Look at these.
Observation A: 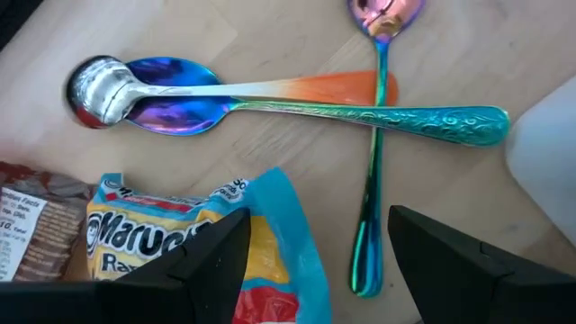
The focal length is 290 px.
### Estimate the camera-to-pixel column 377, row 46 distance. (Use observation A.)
I'd say 14.9 centimetres.

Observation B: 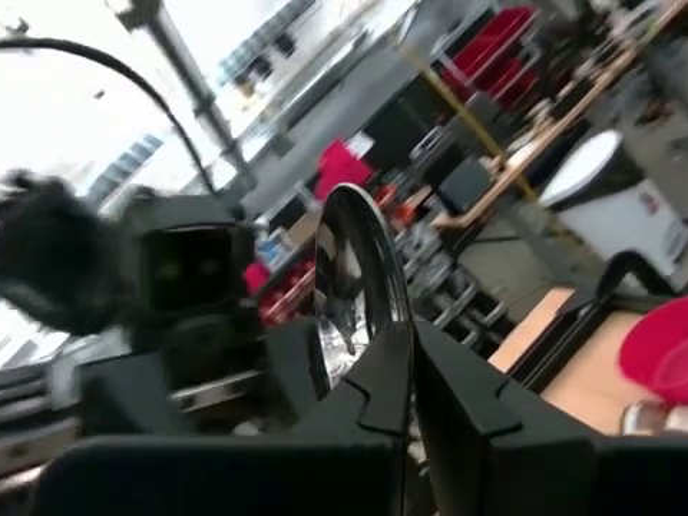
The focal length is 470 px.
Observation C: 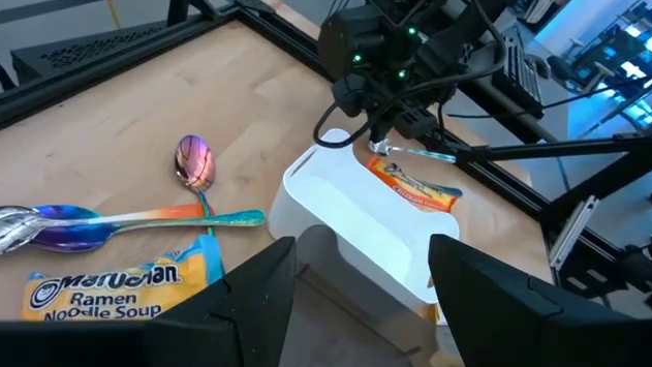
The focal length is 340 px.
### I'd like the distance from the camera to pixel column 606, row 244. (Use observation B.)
It's roughly 200.2 centimetres from the lens.

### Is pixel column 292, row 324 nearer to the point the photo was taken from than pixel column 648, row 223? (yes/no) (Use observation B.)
Yes

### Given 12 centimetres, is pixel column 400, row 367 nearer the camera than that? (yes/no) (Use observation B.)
Yes

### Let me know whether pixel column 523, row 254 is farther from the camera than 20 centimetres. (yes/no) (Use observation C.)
Yes

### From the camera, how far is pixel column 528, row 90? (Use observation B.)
Roughly 262.6 centimetres.

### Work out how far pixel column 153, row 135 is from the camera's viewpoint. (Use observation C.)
37.7 centimetres, roughly.

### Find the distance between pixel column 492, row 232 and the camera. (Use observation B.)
It's about 445.7 centimetres away.

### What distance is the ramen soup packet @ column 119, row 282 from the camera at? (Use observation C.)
It's 22.3 centimetres away.

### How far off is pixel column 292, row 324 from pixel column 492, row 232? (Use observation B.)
Around 449.7 centimetres, point to point.

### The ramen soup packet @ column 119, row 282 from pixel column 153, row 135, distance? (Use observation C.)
~20.3 centimetres

